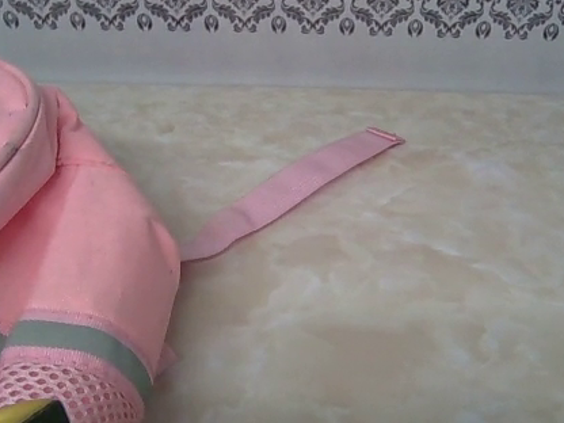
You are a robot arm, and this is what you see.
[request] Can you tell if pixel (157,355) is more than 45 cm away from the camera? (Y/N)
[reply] N
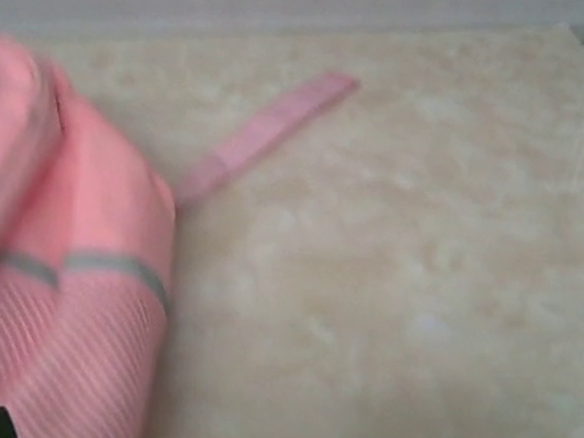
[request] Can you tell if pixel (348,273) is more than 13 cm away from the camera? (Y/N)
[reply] Y
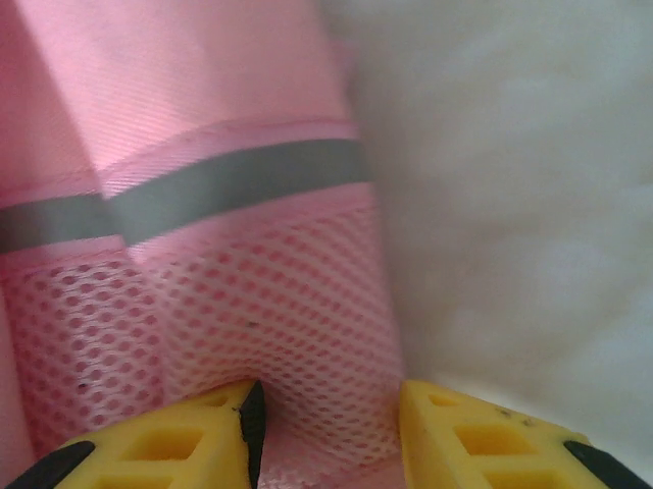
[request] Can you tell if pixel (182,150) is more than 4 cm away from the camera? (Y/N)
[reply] Y
